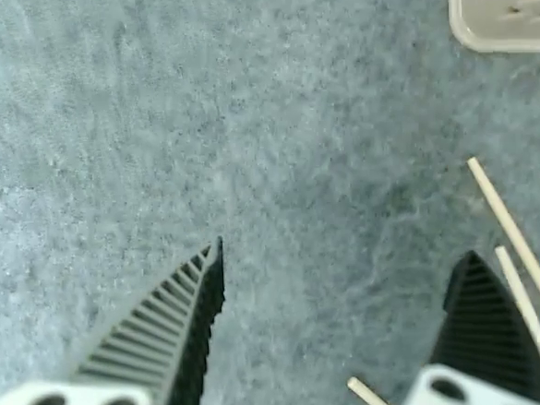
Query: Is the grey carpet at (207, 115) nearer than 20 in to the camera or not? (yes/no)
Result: yes
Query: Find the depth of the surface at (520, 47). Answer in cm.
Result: approximately 20.7 cm
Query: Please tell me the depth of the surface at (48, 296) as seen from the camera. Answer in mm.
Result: approximately 204 mm
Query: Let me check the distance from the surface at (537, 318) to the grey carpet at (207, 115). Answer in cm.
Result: approximately 19.1 cm
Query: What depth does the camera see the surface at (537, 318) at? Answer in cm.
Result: approximately 20.4 cm
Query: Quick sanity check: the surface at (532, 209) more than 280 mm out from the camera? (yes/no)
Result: no
